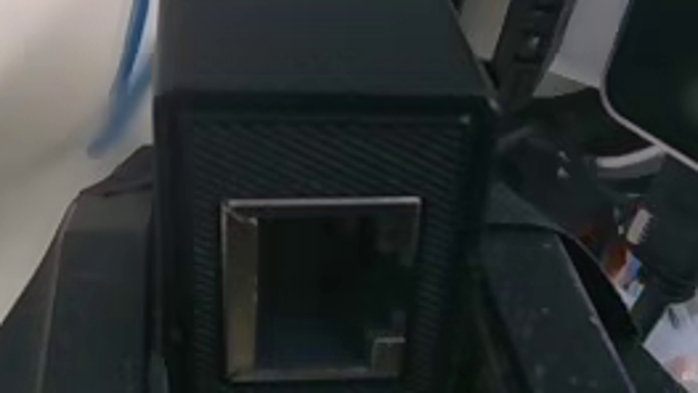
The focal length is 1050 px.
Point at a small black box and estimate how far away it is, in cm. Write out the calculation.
Location: (327, 102)
Endpoints: (163, 264), (463, 264)
Span in pixels = 463 - 163 = 300 px
Actual span: about 2.0 cm
Distance = focal length * actual span / span in pixels = 1050 * 2.0 / 300 = 7.0 cm
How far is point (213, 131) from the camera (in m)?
0.067
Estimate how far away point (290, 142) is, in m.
0.067
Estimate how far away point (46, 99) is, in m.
0.387
